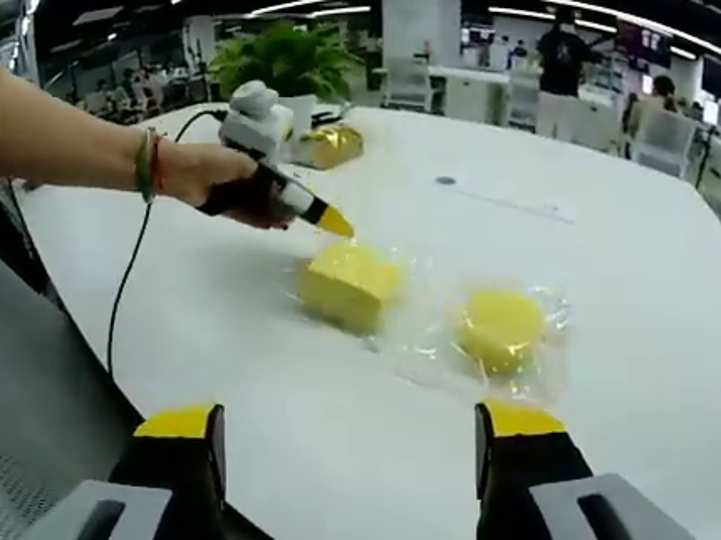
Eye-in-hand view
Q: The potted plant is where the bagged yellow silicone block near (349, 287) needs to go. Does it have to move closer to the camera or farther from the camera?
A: farther
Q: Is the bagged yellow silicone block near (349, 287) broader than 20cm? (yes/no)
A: no
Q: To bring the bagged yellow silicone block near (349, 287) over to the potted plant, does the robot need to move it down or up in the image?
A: up
